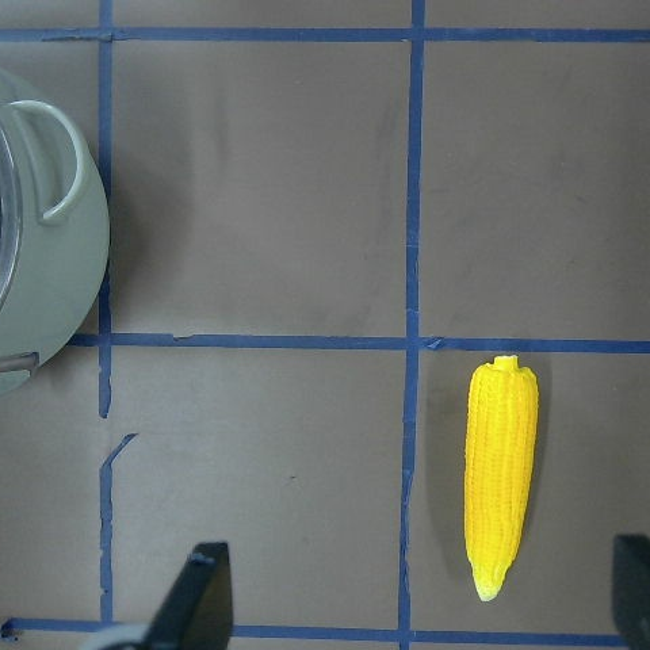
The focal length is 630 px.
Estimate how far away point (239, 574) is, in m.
0.510
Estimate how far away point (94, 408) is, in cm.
50.5
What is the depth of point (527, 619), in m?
0.506
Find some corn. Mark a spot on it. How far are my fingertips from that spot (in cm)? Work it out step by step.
Where the fingertips would meet: pixel (417, 553), depth ≈ 16.0 cm
Corn: pixel (501, 398), depth ≈ 45.2 cm
Forward = object depth − fingertip depth = 45.2 − 16.0 = 29.2 cm
Right of the fingertips ≈ 8.2 cm
Down from the fingertips ≈ -0.6 cm
Total distance = √(forward² + right² + down²) = √(29.2² + 8.2² + (-0.6)²) = 30.3 cm
